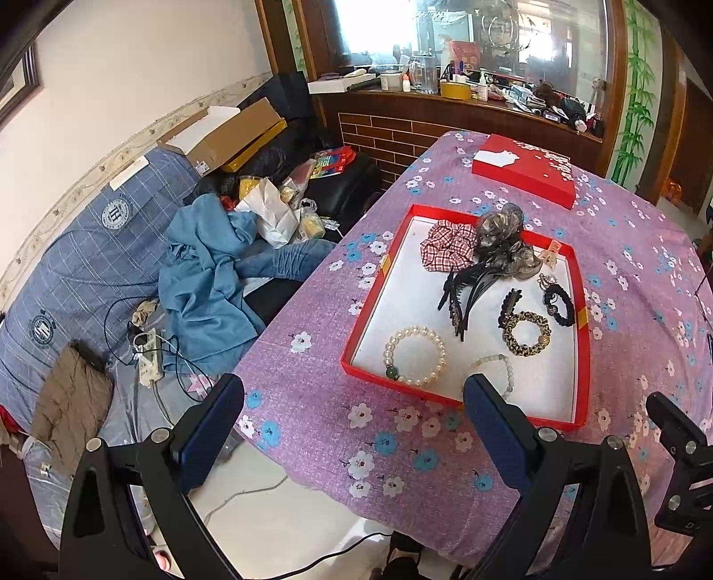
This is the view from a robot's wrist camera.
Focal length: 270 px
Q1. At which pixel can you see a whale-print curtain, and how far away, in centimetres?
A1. The camera can't see the whale-print curtain from here.

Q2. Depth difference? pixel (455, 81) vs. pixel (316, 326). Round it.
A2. Close to 39 cm.

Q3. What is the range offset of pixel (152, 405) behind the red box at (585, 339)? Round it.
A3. 38 cm behind.

